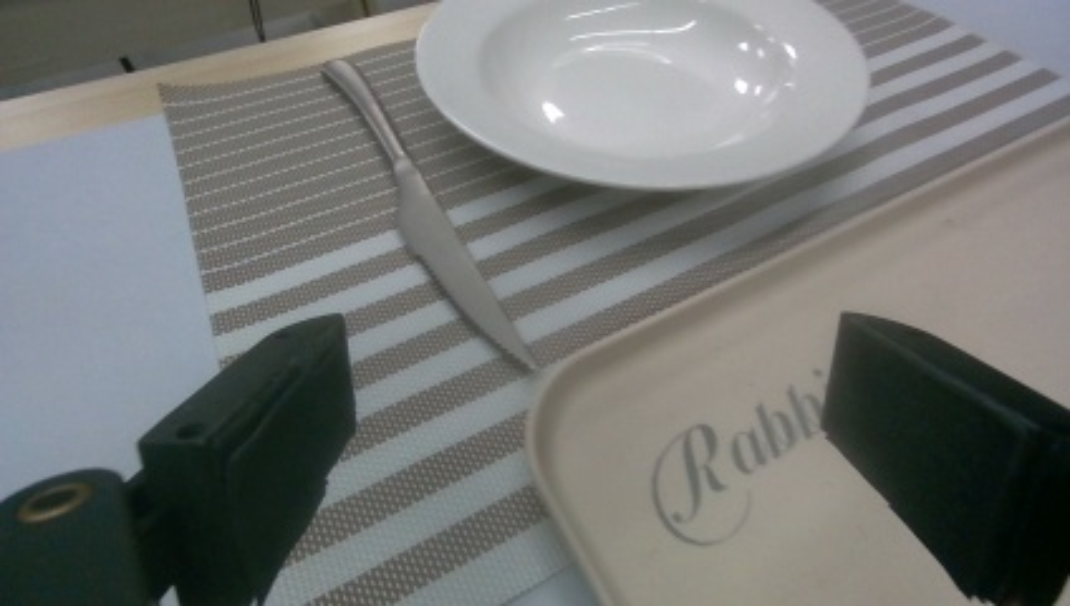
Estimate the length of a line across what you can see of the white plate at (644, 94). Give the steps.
Physical span ~ 18.8 cm
Edges: (430, 94), (864, 94)
Apparent span = 864 - 430 = 434 px
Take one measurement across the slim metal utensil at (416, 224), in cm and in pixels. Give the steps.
Physical span ~ 1.9 cm
Edges: (402, 233), (441, 209)
Apparent span = sqrt((441 - 402)**2 + (233 - 209)**2) = 46 px
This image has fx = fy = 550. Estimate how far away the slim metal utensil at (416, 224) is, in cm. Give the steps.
Distance = focal length * physical span / apparent span = 550 * 1.9 / 46 = 22.7 cm
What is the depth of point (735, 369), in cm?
18.9
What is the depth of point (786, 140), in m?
0.225
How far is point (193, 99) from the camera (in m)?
0.288
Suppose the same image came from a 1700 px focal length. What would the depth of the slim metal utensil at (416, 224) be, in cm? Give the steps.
Distance = focal length * physical span / apparent span = 1700 * 1.9 / 46 = 70.2 cm
